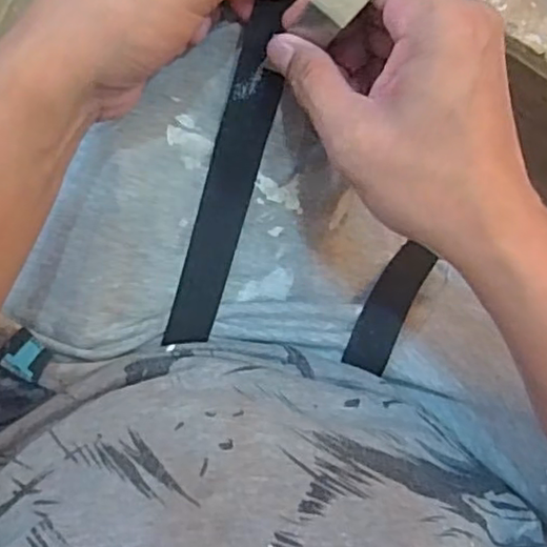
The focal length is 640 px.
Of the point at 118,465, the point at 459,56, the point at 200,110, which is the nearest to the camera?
the point at 459,56

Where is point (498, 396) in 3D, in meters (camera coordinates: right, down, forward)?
(0.129, 0.071, 0.367)

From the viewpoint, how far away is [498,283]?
0.884 feet

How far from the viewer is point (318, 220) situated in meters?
0.366

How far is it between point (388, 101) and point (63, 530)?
0.214 metres

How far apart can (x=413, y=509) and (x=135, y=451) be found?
0.127m

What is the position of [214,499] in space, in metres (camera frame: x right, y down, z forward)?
(-0.024, 0.093, 0.263)

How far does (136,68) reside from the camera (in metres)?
0.268

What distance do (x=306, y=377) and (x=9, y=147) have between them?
0.590 ft

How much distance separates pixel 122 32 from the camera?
0.253 metres

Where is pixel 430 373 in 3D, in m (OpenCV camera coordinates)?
(0.091, 0.058, 0.369)

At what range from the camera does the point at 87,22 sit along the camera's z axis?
0.247 m

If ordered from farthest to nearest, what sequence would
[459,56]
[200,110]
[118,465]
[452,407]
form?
[452,407] > [200,110] > [118,465] > [459,56]

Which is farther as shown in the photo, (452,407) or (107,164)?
(452,407)

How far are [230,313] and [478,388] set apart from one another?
0.148 meters

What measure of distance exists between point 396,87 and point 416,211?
51mm

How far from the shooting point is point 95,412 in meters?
0.302

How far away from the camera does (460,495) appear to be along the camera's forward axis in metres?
0.312

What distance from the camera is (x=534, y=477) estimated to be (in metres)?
0.364

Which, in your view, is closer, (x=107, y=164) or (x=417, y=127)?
(x=417, y=127)

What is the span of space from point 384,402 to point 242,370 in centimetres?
8.0

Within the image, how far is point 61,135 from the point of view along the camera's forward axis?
0.271 meters

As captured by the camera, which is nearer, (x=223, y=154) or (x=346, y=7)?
(x=346, y=7)
